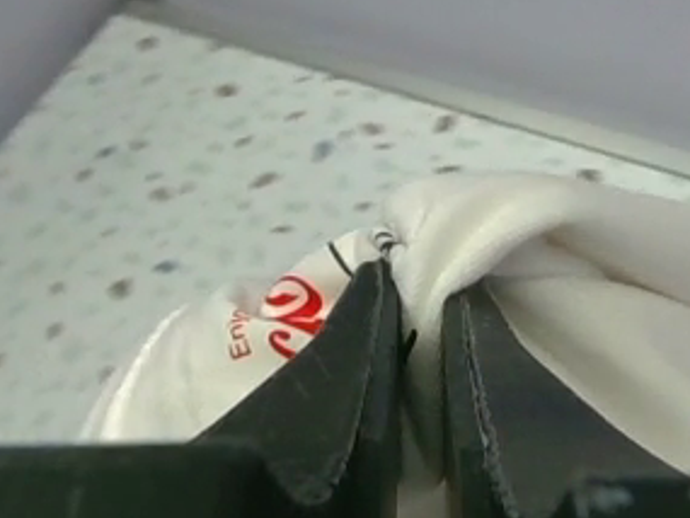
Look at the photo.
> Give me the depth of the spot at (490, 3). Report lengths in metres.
0.691 metres
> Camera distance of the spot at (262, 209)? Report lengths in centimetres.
77.0 centimetres
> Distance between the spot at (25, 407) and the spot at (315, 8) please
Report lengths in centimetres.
39.6 centimetres
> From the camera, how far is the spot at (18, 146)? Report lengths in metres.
0.882 metres
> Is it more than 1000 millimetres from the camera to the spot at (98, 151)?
no
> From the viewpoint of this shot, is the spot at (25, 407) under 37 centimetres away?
no
